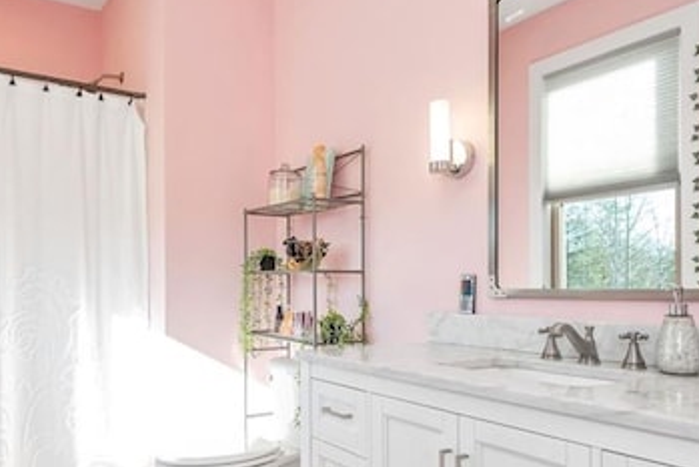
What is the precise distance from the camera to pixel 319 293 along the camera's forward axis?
8.66 ft

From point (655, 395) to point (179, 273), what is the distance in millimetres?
2028

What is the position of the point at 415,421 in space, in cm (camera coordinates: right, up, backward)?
(15, -43, -134)

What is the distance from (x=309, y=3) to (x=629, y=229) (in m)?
1.84

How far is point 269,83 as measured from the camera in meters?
3.04

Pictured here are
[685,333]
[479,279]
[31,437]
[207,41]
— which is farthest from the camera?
[207,41]

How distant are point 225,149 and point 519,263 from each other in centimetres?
155

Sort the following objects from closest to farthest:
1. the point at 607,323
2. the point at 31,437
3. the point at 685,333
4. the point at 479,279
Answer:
the point at 685,333 → the point at 607,323 → the point at 479,279 → the point at 31,437

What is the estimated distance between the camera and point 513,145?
6.35 ft

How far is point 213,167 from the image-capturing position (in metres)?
2.80

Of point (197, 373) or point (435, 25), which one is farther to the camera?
point (197, 373)

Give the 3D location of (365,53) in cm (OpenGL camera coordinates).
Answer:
(5, 71, -252)

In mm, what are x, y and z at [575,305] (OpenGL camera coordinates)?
(630, -211, -1731)

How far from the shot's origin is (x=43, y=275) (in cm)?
246

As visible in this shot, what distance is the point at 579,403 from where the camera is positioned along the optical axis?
1036 millimetres

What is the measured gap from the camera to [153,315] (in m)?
2.68

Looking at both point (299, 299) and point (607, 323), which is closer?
point (607, 323)

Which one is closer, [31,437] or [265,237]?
[31,437]

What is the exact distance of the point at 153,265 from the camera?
8.96 feet

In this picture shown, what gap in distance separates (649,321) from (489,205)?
594 millimetres

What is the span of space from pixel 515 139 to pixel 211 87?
152 cm

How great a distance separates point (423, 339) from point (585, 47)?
40.5 inches

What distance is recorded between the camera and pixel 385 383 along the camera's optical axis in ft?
4.71
